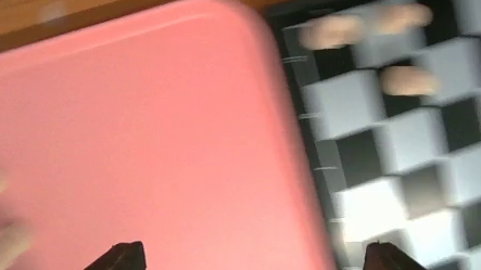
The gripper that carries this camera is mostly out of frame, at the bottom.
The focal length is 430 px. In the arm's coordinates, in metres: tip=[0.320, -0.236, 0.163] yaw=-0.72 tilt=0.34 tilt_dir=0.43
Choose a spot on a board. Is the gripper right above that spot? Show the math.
Board: at (478, 176)
Spot straight below the gripper: (219, 144)
Gap right in the image ≈ 0.152 m
Gap up in the image ≈ -0.021 m
Image right, in the arm's axes = (cos(yaw), sin(yaw)) = (cos(-0.72), sin(-0.72)) = (0.752, -0.659)
Image up, in the arm's axes = (-sin(yaw), cos(yaw)) = (0.659, 0.752)
Move = gap right × image right + gap up × image up = 0.152 × (0.752, -0.659) + (-0.021) × (0.659, 0.752) = (0.100, -0.116) m
New position = tip + move = (0.320, -0.236) + (0.100, -0.116) = (0.420, -0.352) m
Length of the move = √(0.100² + (-0.116)²) = 0.153 m
Lined up (within 0.02 m)? 0.153 ≥ 0.02, so no
